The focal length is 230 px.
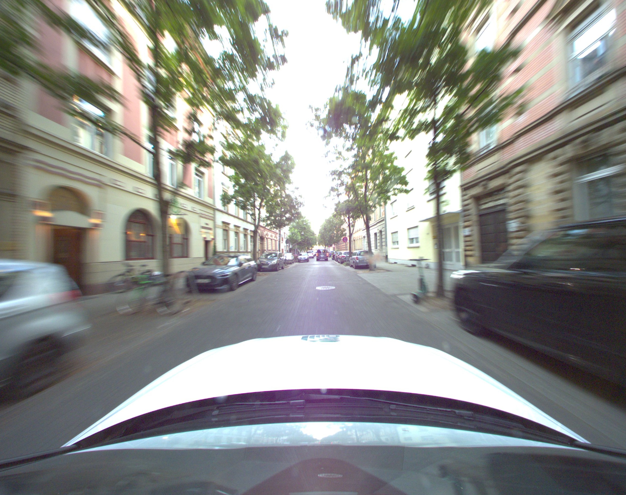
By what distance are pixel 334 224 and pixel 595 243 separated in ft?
155

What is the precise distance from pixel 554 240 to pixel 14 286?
20.0 ft

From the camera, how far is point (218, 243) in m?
18.6

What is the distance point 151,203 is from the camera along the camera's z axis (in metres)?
11.3

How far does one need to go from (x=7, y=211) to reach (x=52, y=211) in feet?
3.71

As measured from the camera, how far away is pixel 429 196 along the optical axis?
14791 mm

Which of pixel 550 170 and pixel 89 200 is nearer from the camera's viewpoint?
pixel 550 170

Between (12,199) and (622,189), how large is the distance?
14581 mm

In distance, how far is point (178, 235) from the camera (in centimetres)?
1371

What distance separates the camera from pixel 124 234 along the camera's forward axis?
10047mm

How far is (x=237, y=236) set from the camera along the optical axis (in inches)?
921

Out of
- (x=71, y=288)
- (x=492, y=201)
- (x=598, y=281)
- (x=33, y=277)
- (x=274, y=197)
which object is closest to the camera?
(x=598, y=281)

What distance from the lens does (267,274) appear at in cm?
1596

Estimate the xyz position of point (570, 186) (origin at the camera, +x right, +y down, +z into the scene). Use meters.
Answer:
(6.88, -1.61, 6.37)

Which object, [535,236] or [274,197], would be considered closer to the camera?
[535,236]

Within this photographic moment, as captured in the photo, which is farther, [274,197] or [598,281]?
[274,197]

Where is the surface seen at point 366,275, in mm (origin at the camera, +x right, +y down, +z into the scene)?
(2714, 1638, 13028)

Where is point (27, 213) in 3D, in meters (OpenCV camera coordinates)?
(-8.00, -0.88, 6.47)

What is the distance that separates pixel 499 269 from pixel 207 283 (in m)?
8.68

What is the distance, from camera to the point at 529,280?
2778mm

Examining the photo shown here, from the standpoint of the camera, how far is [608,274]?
80.9 inches

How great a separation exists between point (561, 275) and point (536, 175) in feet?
22.8

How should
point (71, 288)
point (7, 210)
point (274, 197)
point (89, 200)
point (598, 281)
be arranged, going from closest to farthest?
point (598, 281), point (71, 288), point (7, 210), point (89, 200), point (274, 197)
